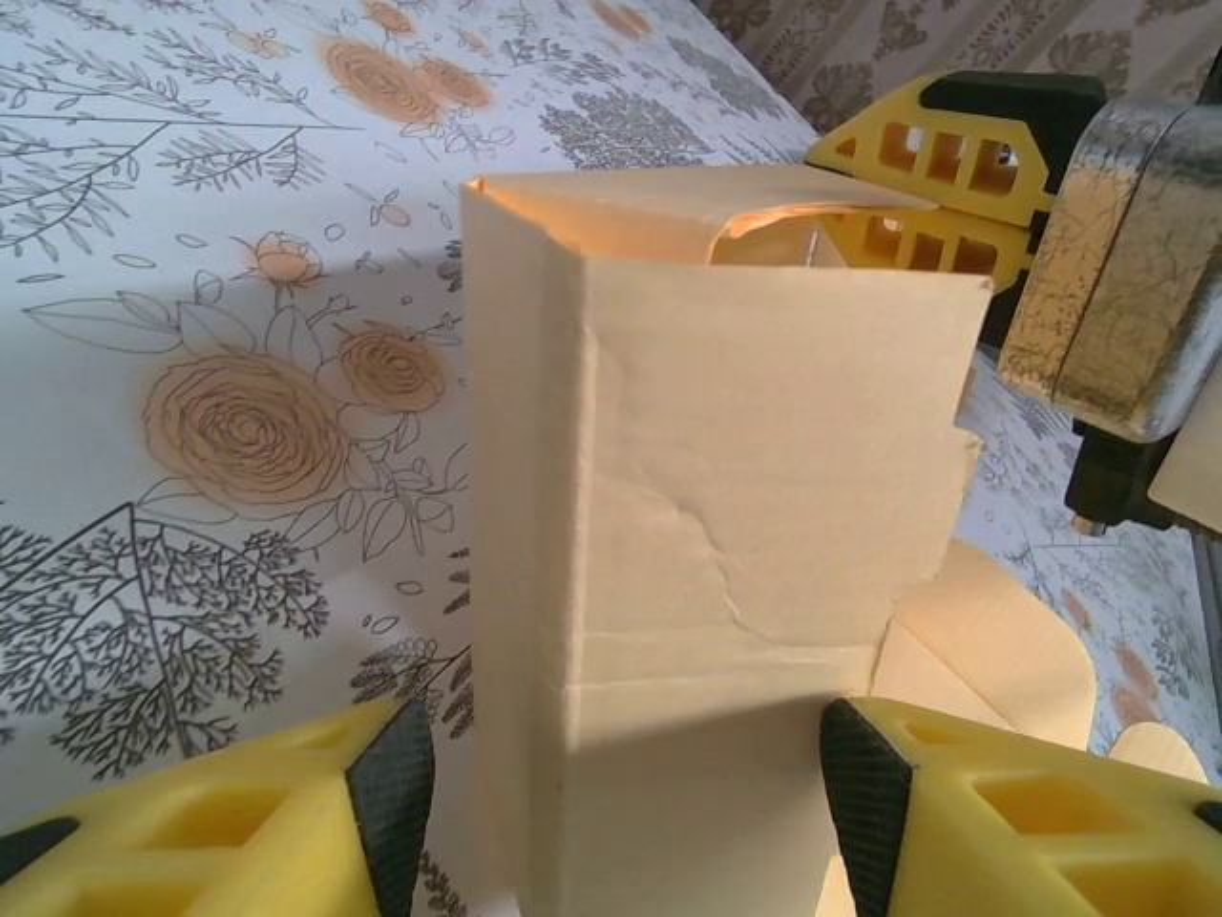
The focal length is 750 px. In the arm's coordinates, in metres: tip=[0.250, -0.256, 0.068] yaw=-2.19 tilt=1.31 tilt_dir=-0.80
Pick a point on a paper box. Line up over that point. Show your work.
Paper box: pixel (722, 457)
Going straight down, the gripper lands at: (631, 731)
Offset right in the picture ≈ -0.014 m (measured parallel to the ground, though from here the point appears right of the landing spot)
Offset up in the picture ≈ 0.009 m
Picture right, in the arm's axes = (cos(yaw), sin(yaw)) = (cos(-2.19), sin(-2.19)) = (-0.580, -0.814)
Picture up, in the arm's axes = (-sin(yaw), cos(yaw)) = (0.814, -0.580)
Move = offset right × picture right + offset up × picture up = -0.014 × (-0.580, -0.814) + 0.009 × (0.814, -0.580) = (0.015, 0.006) m
Goal = tip + move = (0.250, -0.256) + (0.015, 0.006) = (0.265, -0.250) m
Distance to move = √(0.015² + 0.006²) = 0.016 m
Already lined up (within 0.02 m)? 0.016 < 0.02, so yes
